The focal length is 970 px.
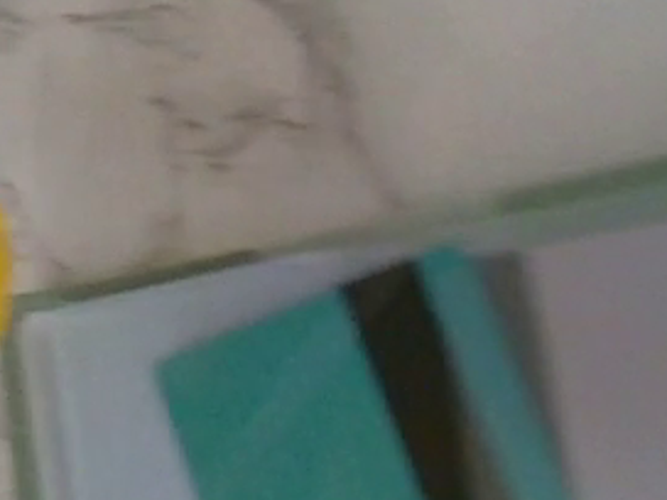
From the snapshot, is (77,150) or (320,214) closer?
(320,214)

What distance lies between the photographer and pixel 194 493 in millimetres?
173

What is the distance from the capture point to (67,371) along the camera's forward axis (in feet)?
0.61

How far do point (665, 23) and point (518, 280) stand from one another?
41mm

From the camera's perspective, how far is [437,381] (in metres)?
0.15

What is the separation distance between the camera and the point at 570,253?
5.90 inches

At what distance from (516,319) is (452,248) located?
0.01m

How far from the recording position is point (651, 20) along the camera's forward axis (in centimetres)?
14.6

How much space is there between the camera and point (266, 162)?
17.0 centimetres

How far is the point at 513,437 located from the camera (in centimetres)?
14.8

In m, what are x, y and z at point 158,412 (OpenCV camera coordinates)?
(-0.033, 0.031, 0.177)

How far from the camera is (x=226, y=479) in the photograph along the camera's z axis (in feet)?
0.55

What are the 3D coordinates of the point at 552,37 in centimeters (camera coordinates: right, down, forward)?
(3.2, -3.1, 15.2)

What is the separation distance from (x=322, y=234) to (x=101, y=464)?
0.210ft

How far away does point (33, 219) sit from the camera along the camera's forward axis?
0.627 feet

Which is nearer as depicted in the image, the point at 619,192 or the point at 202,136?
the point at 619,192

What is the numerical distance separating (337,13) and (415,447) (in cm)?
7.2

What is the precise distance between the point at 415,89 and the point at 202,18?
4.4 centimetres

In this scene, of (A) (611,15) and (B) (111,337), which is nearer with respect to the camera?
(A) (611,15)

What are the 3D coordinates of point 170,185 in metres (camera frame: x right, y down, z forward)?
(-0.030, -0.012, 0.178)
